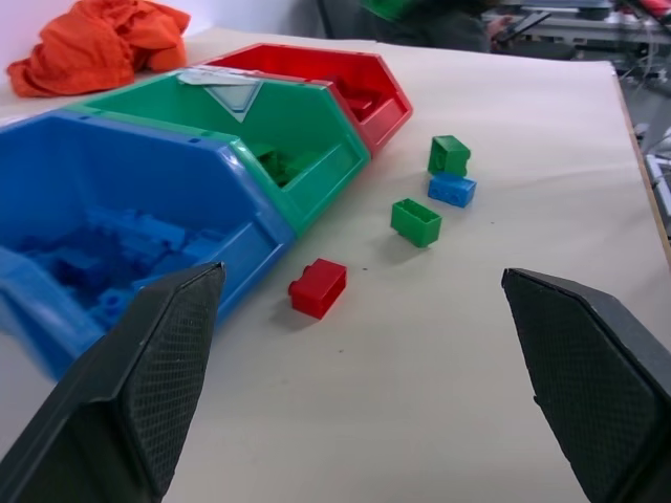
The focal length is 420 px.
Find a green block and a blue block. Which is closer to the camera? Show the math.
Green block: pixel (415, 222), depth ≈ 27.6 cm
Blue block: pixel (451, 189), depth ≈ 32.2 cm
Depths: 27.6 < 32.2
Answer: green block
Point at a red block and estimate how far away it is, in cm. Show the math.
Position in the image: (322, 283)
Endpoints: (299, 310), (335, 263)
Size in pixels = sqrt((335 - 299)^2 + (310 - 263)^2) = 59 px
True size ≈ 3.6 cm
Distance = focal length * true size / size in pixels = 420 * 3.6 / 59 = 25.6 cm
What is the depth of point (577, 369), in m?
0.072
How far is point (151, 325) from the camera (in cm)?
6.7
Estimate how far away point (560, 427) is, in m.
0.076
